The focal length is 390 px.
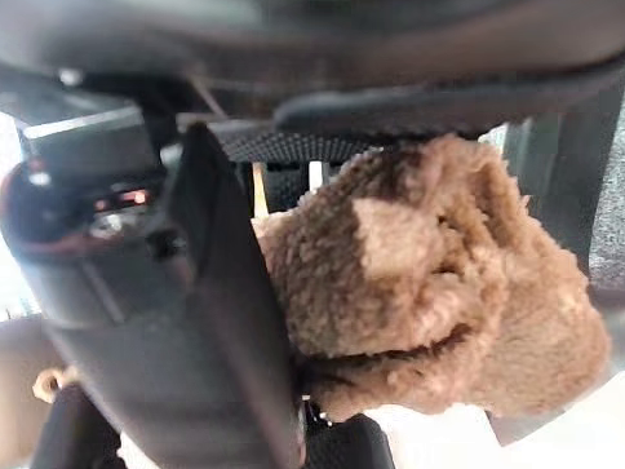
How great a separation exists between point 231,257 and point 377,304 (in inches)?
1.11

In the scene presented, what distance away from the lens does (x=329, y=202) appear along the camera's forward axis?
3.13 inches

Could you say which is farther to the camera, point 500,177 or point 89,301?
point 500,177

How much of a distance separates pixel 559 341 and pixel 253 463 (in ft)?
0.240

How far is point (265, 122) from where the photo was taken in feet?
0.200

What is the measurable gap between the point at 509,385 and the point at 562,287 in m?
0.027

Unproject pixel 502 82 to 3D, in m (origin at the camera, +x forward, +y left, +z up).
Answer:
(0.052, -0.024, 0.019)

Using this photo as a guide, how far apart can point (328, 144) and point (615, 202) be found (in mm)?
632

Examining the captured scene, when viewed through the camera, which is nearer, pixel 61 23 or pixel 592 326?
pixel 61 23

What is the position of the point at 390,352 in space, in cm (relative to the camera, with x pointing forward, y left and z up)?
(7.4, -1.5, -2.3)

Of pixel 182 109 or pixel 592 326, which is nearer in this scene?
pixel 182 109

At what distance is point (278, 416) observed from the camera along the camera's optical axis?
7.6 centimetres

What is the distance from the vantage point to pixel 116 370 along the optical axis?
0.059 meters

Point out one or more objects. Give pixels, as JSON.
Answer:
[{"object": "crumpled cloth", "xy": [439, 283]}]

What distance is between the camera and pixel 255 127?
0.229 feet

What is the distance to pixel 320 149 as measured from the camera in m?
0.079

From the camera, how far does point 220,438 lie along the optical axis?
72mm

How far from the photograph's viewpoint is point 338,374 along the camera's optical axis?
7.7 cm
